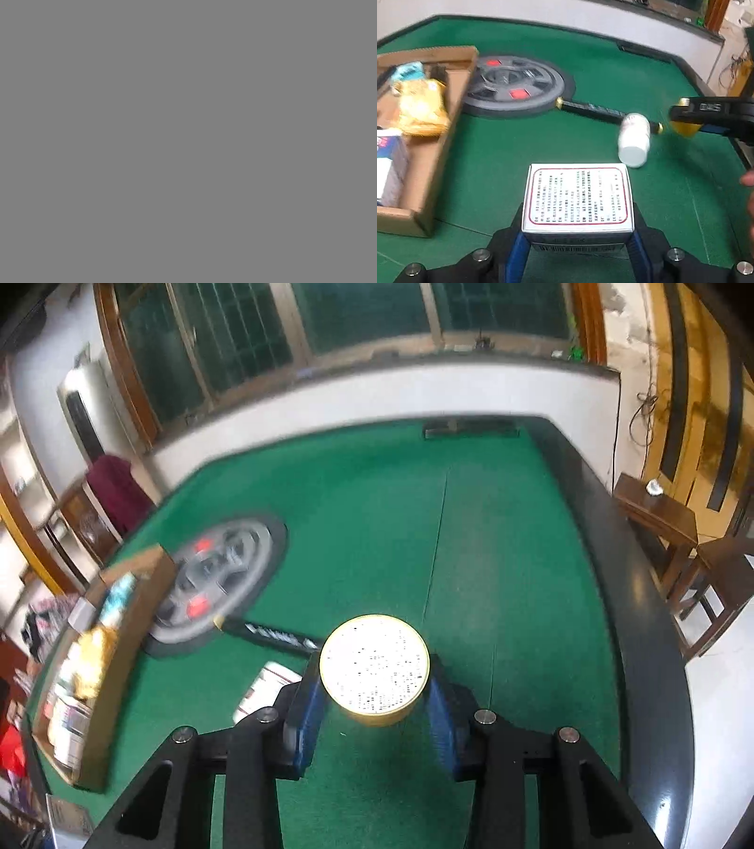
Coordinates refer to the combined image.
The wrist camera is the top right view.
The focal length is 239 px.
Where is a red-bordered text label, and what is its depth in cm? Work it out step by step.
Location: (577, 196)
Edge pixels: (529, 196), (626, 196)
Apparent size = 626 - 529 = 97 px
True size: about 4.3 cm
Depth = focal length * true size / apparent size = 239 * 4.3 / 97 = 10.6 cm
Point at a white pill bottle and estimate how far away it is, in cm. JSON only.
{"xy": [633, 139], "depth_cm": 24.6}
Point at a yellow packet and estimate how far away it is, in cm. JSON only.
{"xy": [422, 108], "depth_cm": 20.0}
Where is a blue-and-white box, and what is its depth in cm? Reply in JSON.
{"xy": [379, 172], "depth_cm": 13.3}
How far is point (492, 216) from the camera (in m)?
0.177
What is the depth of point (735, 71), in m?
1.328
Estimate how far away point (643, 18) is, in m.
1.209
